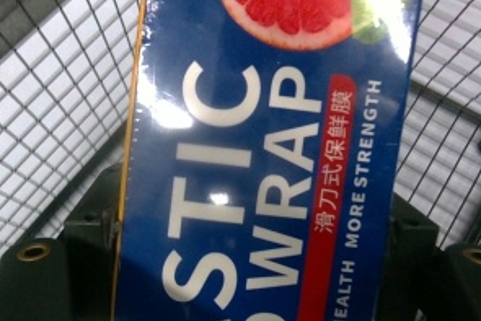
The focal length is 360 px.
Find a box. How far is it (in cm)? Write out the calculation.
Pixel: (273, 65)
Edges: (127, 159), (391, 184)
Size in the image = sqrt((391 - 127)**2 + (184 - 159)**2) = 265 px
Real size ~ 4.5 cm
Depth = focal length * real size / size in the image = 360 * 4.5 / 265 = 6.1 cm
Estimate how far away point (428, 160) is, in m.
0.21
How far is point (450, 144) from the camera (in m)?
0.21
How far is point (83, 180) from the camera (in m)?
0.22
